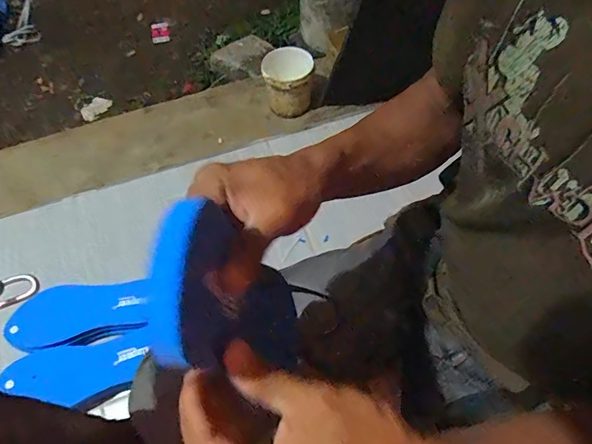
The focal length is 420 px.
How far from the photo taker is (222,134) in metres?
1.04

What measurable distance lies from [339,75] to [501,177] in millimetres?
657

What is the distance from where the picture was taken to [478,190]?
33.4cm

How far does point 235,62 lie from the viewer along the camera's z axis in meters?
1.37

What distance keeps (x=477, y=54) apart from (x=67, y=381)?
0.66 m

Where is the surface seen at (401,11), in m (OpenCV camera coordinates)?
(0.211, -0.419, 0.829)

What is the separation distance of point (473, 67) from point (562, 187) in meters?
0.10

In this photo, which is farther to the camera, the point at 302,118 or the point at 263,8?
the point at 263,8

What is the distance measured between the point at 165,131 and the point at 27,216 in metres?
0.38

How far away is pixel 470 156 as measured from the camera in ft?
1.06

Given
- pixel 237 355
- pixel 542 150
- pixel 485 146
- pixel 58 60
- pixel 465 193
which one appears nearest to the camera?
pixel 237 355

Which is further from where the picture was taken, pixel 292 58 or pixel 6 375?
pixel 292 58

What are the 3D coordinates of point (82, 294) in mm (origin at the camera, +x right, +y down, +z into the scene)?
(-349, 119, 677)

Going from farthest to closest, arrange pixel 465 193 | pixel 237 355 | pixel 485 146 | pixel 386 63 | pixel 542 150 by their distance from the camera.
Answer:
pixel 386 63
pixel 465 193
pixel 485 146
pixel 542 150
pixel 237 355

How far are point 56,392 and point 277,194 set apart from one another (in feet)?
1.83

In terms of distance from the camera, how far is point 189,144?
1.03 meters

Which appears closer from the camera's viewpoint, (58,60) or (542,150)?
(542,150)

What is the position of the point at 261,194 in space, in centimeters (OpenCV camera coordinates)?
(-2.0, -1.5, 23.4)

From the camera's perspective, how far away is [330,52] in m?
1.04

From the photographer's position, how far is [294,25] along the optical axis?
150.8cm

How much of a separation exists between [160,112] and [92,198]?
34.7 cm

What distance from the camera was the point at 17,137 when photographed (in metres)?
1.48

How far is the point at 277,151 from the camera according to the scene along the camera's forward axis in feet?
2.89
